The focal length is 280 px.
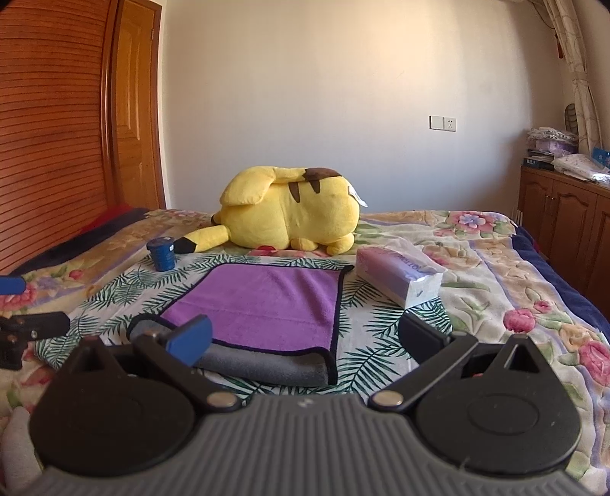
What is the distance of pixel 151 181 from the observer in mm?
1744

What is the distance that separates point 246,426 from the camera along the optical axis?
48 mm

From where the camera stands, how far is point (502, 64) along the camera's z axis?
1.160 meters

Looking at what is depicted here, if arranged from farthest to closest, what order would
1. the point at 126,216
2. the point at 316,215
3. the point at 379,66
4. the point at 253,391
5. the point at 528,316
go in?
1. the point at 379,66
2. the point at 126,216
3. the point at 316,215
4. the point at 528,316
5. the point at 253,391

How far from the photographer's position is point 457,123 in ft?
4.578

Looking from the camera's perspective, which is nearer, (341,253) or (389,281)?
(389,281)

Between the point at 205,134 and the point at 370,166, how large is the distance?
43.99 inches

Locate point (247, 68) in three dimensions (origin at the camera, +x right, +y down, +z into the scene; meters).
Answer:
(-0.380, -1.174, 1.515)

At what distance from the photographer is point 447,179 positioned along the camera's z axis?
5.034ft

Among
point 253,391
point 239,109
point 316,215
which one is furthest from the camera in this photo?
point 239,109

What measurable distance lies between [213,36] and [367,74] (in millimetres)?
1097

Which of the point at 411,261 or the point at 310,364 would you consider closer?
the point at 310,364

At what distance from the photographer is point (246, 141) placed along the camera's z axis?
1.703 meters

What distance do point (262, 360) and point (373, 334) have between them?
0.163 metres

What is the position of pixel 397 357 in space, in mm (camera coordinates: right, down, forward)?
(117, 138, 333)

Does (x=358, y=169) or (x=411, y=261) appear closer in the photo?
(x=411, y=261)

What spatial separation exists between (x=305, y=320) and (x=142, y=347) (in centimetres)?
35.0

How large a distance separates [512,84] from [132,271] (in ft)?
6.972

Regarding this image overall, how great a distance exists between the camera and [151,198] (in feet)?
5.814

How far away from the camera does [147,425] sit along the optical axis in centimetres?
4.3

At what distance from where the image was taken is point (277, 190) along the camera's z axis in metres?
0.737

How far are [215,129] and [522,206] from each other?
81.62 inches

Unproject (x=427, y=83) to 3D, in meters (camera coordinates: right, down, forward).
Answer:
(0.717, -0.991, 1.352)
